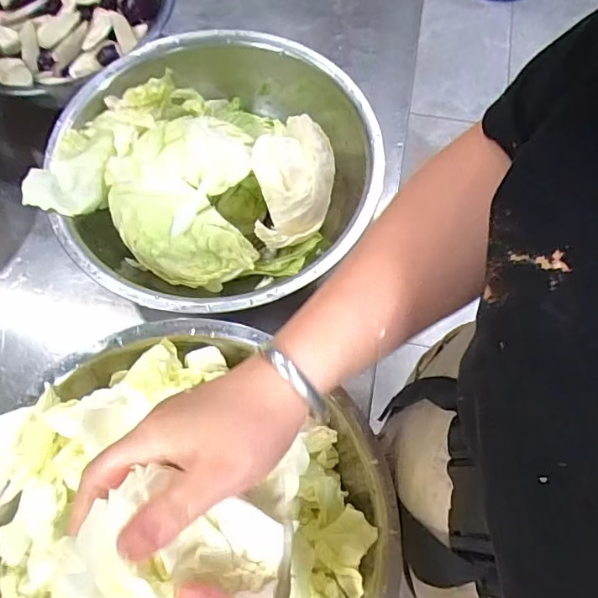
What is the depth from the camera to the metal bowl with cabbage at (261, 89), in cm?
54.3
